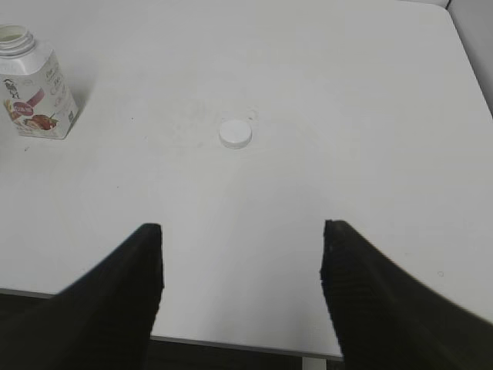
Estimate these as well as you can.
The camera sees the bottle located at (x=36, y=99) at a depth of 38.0 cm.
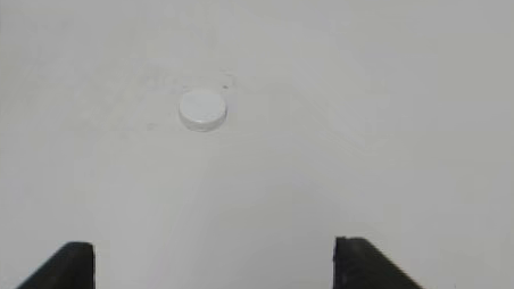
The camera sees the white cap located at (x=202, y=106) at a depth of 43.0 cm.
